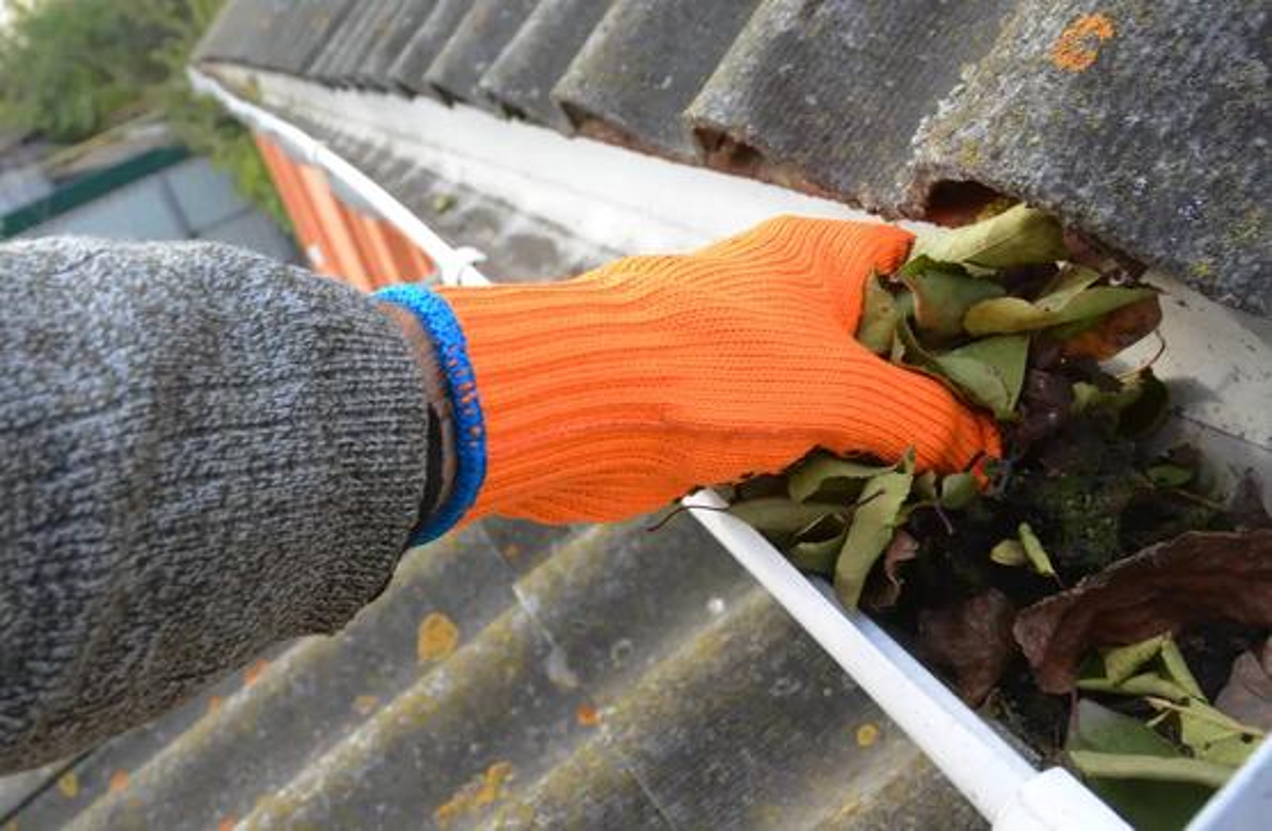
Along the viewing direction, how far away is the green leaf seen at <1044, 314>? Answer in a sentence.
The camera is 604 mm from the green leaf seen at <1044, 314>.
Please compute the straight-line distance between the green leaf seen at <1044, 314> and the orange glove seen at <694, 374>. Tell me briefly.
Estimated: 128 mm.
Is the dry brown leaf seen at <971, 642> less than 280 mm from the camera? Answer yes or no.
no
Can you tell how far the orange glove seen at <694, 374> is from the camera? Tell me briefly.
Maybe 612 mm.
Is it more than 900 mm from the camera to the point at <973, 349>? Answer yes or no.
no
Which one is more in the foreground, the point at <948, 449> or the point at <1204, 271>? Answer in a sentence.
It's the point at <1204, 271>.
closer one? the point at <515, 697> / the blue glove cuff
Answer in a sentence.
The blue glove cuff sits closer.
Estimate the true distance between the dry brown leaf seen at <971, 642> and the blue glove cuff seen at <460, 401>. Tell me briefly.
roughly 199 mm
